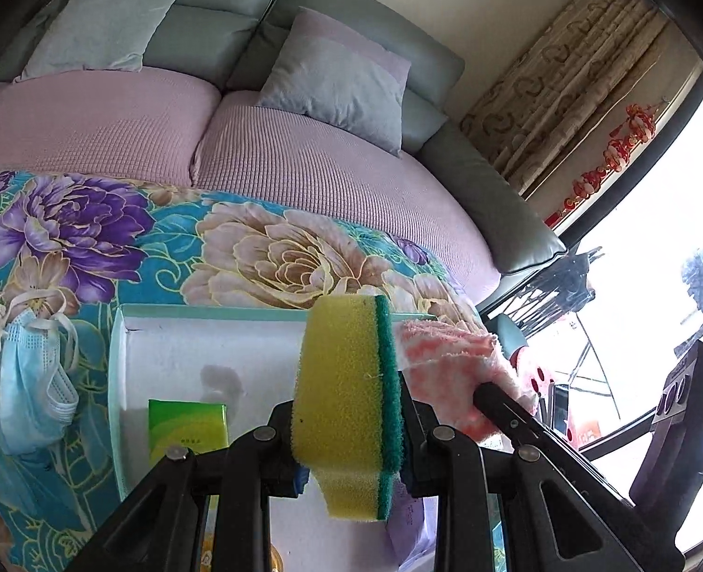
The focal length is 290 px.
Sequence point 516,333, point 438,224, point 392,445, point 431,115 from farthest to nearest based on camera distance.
point 516,333, point 431,115, point 438,224, point 392,445

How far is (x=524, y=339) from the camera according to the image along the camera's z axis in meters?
1.015

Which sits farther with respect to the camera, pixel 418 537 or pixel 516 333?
pixel 516 333

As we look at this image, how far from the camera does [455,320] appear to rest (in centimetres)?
36.1

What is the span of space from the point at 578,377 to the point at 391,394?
163.9 centimetres

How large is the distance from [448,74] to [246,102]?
32.18 inches

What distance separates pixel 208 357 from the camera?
0.173 metres

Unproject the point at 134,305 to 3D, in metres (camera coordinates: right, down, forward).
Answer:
(-0.130, 0.009, 0.137)

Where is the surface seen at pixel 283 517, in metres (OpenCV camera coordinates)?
(-0.042, 0.141, 0.131)

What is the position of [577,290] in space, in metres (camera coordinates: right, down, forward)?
(1.148, -0.003, 1.137)

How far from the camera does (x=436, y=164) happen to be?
3.006 ft

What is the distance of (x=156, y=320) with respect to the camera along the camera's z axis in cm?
15.5

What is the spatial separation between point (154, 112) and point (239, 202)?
27.1 centimetres

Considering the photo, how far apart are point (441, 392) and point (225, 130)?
1.648 feet

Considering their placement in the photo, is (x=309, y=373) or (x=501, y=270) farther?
(x=501, y=270)

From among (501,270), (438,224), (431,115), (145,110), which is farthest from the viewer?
(431,115)

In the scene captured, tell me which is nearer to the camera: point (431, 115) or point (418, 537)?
point (418, 537)

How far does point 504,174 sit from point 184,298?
47.37 inches

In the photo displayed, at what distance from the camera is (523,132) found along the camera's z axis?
3.039ft

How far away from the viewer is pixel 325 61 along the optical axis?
53.0 centimetres

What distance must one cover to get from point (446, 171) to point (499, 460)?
97.4 cm

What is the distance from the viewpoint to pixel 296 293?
0.837 ft

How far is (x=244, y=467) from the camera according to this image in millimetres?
60
